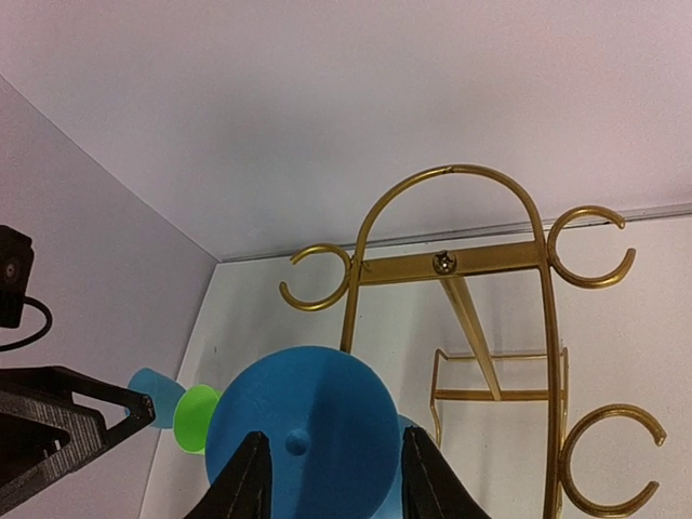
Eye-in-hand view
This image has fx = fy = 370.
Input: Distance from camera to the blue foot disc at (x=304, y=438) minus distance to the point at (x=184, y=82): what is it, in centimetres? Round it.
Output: -28
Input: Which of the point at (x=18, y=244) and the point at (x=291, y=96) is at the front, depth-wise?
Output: point at (x=18, y=244)
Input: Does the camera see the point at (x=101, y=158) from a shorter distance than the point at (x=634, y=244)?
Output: No.
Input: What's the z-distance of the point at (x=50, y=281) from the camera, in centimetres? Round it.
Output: 48
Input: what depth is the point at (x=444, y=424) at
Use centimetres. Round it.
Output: 41
